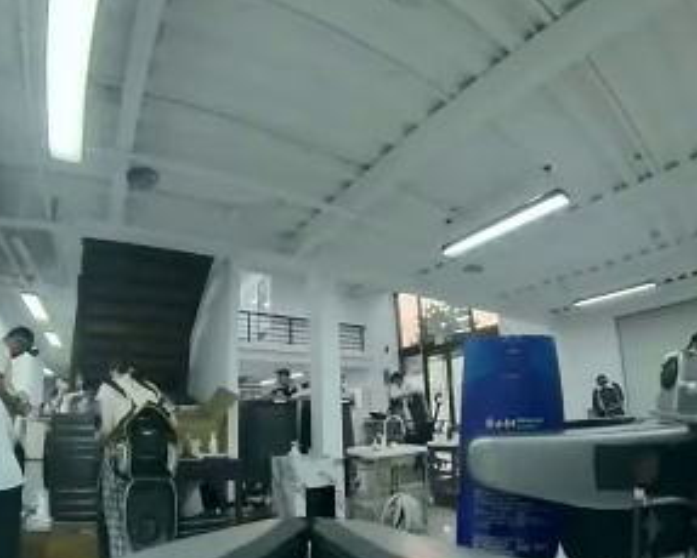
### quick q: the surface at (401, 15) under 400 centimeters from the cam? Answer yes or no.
yes

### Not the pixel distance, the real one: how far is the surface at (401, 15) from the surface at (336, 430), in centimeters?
I get 323.5 centimeters.

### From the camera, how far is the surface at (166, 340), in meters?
Roughly 4.075 meters.

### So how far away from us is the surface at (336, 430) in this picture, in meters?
Maybe 3.325 meters.

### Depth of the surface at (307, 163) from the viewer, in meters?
It's 2.734 meters away.

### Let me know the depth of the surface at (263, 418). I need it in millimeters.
Maybe 3299 millimeters.

